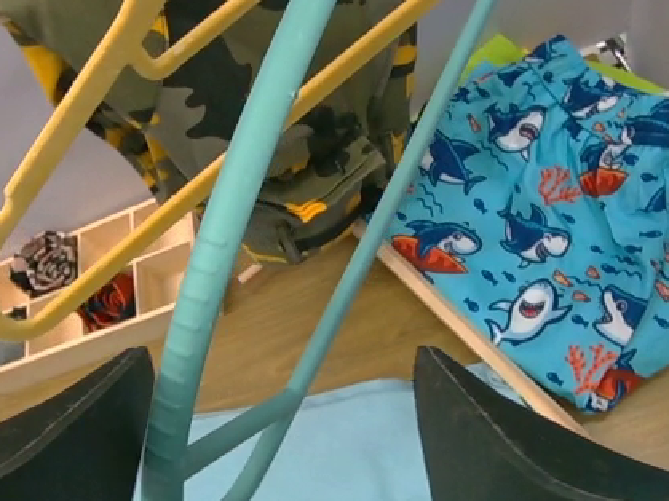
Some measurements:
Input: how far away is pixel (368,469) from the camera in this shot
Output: Close to 20.8 in.
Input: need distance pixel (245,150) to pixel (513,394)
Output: Approximately 18.7 in.
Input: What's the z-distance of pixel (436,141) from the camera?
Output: Roughly 25.6 in from the viewpoint.
